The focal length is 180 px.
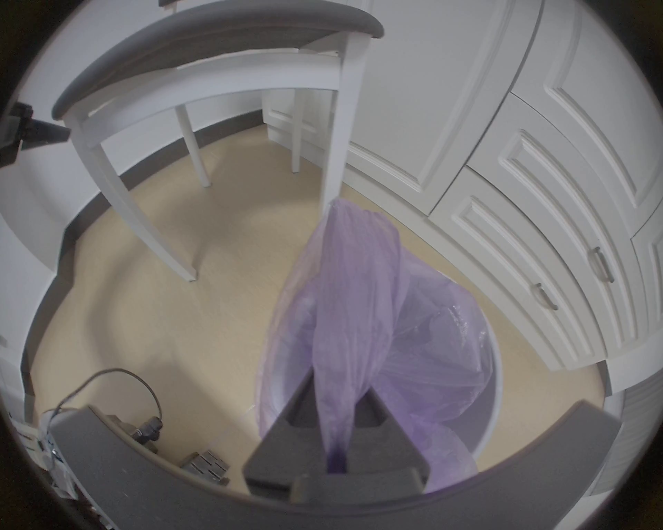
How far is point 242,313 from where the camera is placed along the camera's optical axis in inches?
14.06

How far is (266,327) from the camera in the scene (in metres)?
0.352

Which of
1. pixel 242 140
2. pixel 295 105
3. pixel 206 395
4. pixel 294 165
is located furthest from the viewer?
pixel 242 140

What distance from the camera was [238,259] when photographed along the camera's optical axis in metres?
0.418

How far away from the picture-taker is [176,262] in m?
0.302

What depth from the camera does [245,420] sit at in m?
0.254

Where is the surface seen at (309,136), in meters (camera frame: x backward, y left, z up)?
(-0.557, 0.079, 0.460)

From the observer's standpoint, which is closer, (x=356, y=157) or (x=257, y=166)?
(x=356, y=157)

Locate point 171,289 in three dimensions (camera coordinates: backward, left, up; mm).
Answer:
(-352, 400, -60)

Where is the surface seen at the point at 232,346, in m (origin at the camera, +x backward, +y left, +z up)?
(-0.321, 0.204, -0.167)

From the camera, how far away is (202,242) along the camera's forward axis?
0.427 metres

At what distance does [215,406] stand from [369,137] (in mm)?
729

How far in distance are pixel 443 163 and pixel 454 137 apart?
0.217 feet

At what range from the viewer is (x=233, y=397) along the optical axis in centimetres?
27.3

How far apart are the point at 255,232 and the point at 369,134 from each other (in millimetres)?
411

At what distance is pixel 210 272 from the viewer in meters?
0.390

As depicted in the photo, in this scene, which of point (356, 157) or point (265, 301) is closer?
point (265, 301)

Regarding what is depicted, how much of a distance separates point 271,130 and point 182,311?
81.4cm

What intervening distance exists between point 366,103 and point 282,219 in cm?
38.8

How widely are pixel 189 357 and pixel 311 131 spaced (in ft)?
2.432

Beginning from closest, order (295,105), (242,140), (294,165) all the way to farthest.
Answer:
(295,105) < (294,165) < (242,140)

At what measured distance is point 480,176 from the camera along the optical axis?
0.955 ft

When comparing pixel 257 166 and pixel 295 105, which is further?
pixel 257 166
